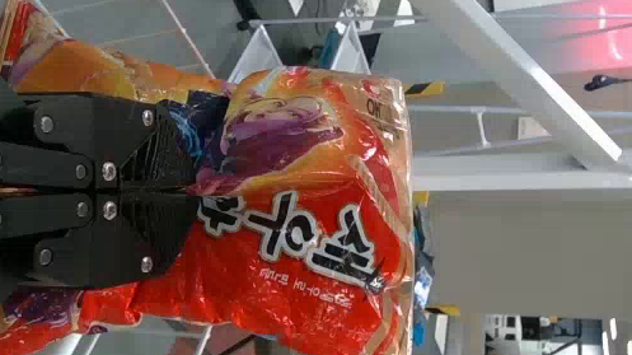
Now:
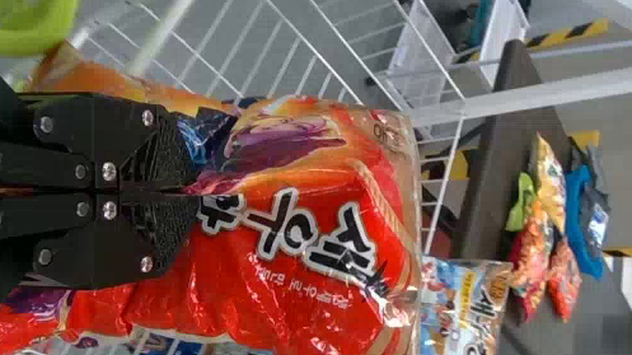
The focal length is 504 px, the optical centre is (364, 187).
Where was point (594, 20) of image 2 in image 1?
[432, 82]
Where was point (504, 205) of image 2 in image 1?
hidden
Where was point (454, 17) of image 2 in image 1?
[297, 54]
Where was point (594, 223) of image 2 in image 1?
[419, 286]
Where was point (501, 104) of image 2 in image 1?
hidden
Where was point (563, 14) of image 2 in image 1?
[404, 70]
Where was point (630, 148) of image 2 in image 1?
[456, 211]
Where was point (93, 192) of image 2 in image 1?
on the gripper
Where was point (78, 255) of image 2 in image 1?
on the gripper
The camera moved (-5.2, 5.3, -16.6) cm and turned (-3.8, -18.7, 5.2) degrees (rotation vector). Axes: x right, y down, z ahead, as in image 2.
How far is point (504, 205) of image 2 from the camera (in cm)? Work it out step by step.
Match in image 1: hidden, so can't triangulate
Depth ≈ 121.8 cm
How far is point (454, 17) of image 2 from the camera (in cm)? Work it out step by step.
Match in image 1: (297, 54)
Lens distortion: small
Without the rotation = (297, 54) rotated by (3.8, 18.7, -5.2) degrees = (449, 16)
Parallax in x = 449 − 454 = -5 px, too small to triangulate
Depth ≈ 267.7 cm
